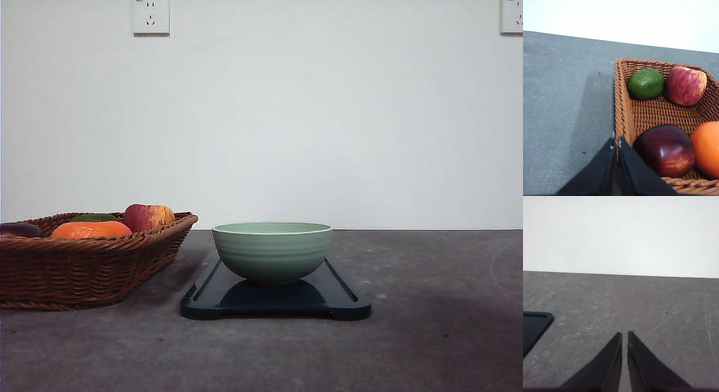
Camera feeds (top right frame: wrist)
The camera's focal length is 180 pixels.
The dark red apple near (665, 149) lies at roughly 19.1 cm from the camera.
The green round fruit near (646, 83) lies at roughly 33.4 cm from the camera.
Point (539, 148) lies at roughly 25.1 cm from the camera.
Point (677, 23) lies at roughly 68.3 cm from the camera.
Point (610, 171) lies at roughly 9.0 cm from the camera.
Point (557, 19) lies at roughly 66.3 cm from the camera.
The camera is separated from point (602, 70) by 48.7 cm.
